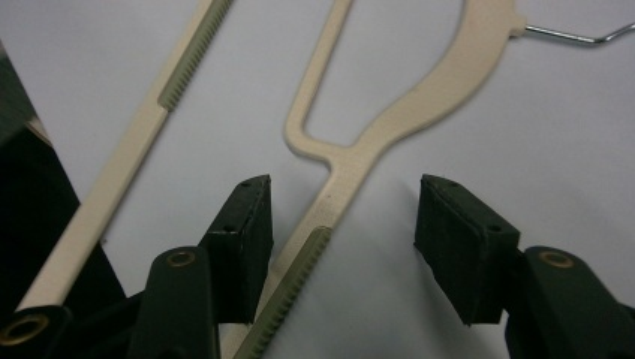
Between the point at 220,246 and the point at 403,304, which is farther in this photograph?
the point at 403,304

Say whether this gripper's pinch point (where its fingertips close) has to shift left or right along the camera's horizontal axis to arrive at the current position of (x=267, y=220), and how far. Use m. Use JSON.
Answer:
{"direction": "left", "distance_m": 0.022}

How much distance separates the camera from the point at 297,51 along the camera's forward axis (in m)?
0.133

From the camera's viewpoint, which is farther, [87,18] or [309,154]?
[87,18]

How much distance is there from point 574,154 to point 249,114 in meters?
0.117

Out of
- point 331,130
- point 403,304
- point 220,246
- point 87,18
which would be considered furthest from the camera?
point 87,18

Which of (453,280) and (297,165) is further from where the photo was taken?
(297,165)

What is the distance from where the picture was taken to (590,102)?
0.386 feet

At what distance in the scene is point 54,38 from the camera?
5.65 inches

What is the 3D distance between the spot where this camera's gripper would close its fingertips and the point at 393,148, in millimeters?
26

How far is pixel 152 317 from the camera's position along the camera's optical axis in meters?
0.049

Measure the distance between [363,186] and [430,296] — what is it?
0.135 feet

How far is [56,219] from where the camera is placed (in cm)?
12.0

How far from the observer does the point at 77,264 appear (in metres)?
0.109

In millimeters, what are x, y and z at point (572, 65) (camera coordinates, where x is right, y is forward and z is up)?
(98, 123, 44)

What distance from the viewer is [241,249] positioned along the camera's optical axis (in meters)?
0.066

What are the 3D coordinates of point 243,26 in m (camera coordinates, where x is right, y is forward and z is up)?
(-0.032, 0.139, 0.066)

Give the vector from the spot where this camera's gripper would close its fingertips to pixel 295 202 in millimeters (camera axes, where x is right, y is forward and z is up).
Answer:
(-16, 0, -2)

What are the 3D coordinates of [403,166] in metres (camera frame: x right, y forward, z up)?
(0.030, 0.114, 0.004)

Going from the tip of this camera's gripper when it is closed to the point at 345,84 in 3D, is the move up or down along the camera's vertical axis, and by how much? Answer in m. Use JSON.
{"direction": "up", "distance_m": 0.043}

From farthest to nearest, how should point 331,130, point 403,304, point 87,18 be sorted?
point 87,18, point 331,130, point 403,304

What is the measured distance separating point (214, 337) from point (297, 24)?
0.414 ft

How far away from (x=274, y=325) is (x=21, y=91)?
0.486 ft

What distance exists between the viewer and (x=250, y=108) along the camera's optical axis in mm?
126

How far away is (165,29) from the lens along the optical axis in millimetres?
141

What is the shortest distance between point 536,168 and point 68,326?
0.437 feet

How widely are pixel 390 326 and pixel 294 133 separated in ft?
0.235
